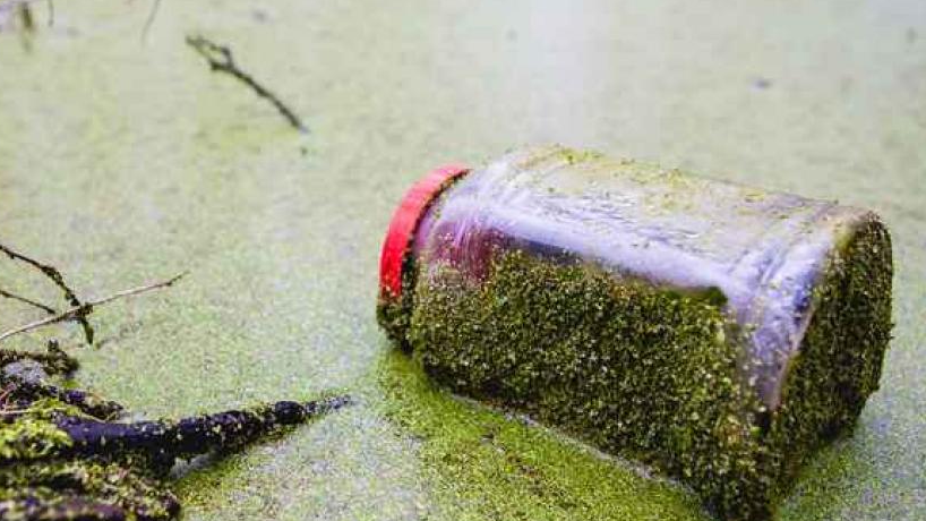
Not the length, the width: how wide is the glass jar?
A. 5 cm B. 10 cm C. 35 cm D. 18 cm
B.
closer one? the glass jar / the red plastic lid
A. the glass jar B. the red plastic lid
A.
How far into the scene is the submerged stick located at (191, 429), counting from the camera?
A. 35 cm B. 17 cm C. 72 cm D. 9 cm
A.
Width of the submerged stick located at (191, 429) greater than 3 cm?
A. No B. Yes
A.
